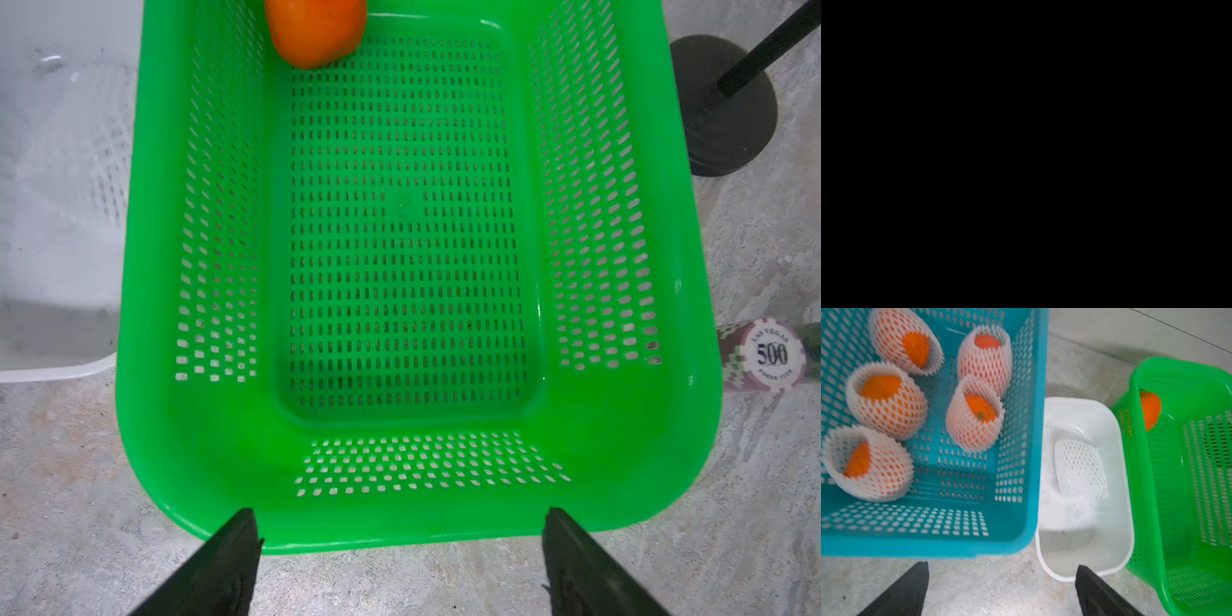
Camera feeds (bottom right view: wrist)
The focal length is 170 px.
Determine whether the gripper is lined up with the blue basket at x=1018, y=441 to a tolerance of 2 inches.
Yes
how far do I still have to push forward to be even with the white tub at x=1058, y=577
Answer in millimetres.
Roughly 79 millimetres
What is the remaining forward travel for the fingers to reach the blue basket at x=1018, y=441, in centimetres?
Roughly 15.0 centimetres
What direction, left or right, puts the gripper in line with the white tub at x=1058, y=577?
Right
